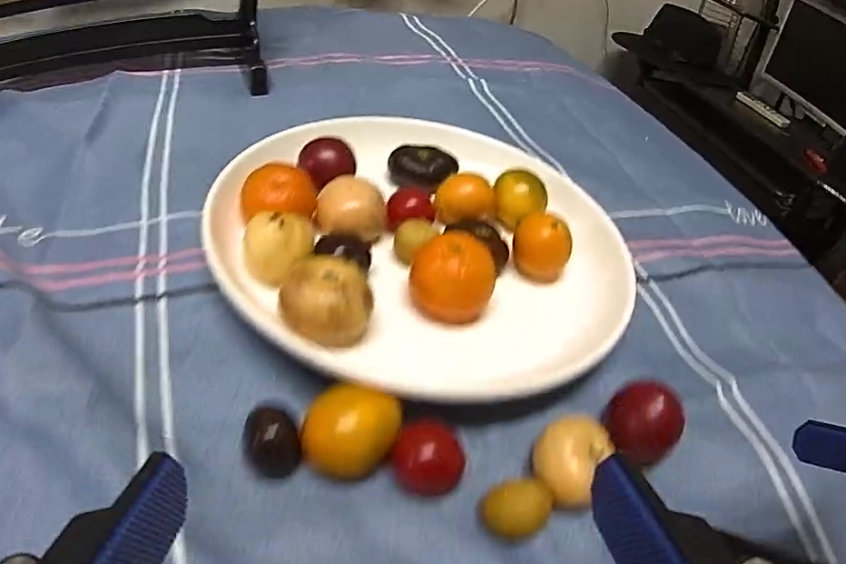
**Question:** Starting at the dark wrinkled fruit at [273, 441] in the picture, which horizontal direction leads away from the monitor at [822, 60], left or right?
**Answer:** left

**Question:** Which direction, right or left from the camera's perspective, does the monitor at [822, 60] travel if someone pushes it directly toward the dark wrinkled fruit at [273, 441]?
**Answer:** left

